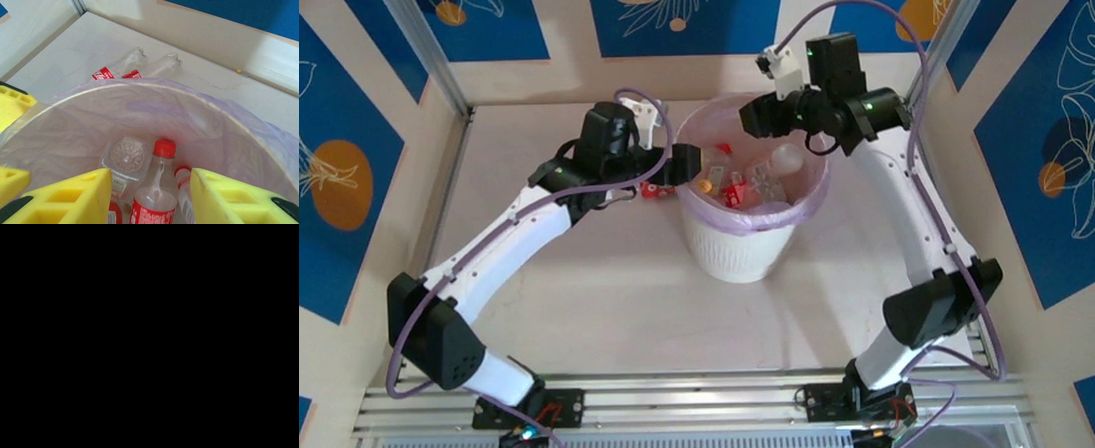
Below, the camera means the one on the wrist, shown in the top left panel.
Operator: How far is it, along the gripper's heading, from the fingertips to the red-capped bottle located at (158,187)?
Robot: 108 mm in the pointing direction.
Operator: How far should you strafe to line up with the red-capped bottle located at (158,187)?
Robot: Approximately 12 mm to the right.
